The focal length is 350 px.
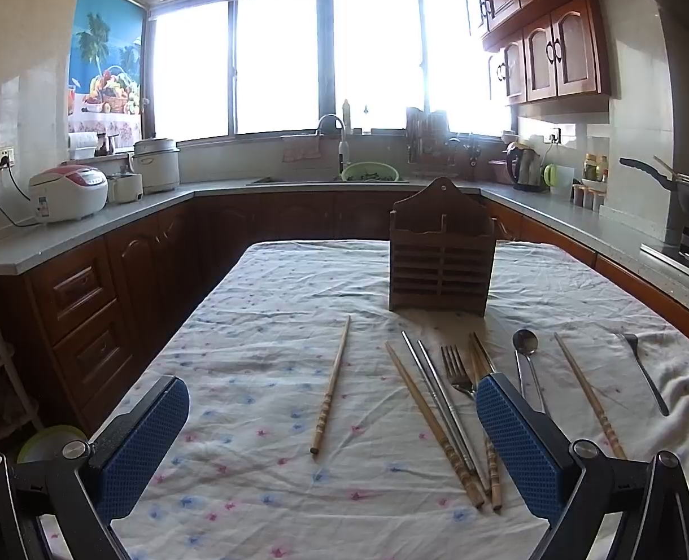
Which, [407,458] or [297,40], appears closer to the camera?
[407,458]

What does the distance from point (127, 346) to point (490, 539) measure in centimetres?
129.5

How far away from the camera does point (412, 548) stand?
0.171m

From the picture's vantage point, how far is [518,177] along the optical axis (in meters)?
1.588

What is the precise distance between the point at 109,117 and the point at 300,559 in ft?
7.895

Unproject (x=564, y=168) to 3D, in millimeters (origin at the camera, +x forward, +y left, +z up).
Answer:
(1313, -1017, 506)

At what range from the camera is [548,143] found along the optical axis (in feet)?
5.574

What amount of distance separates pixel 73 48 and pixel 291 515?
2257mm

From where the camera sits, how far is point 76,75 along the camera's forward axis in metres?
1.258

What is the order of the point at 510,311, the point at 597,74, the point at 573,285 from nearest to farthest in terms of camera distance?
the point at 510,311 → the point at 573,285 → the point at 597,74

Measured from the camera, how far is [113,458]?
60 mm

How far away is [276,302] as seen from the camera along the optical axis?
51.9cm

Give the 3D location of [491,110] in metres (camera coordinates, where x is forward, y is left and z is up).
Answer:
(2.048, -1.025, 1.160)

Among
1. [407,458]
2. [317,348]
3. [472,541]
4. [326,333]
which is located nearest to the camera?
[472,541]

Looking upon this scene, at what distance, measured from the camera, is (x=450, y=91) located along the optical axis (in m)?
2.057

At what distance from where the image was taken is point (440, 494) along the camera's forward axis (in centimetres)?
21.2

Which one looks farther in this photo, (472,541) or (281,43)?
(281,43)

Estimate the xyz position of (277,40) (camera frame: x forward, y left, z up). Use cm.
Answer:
(197.3, 45.1, 166.2)

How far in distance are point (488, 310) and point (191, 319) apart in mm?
435

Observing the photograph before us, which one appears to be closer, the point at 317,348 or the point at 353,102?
the point at 317,348

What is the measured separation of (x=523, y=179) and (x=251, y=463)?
5.902 feet

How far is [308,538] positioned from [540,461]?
7.16 inches

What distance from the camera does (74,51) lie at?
116.7cm
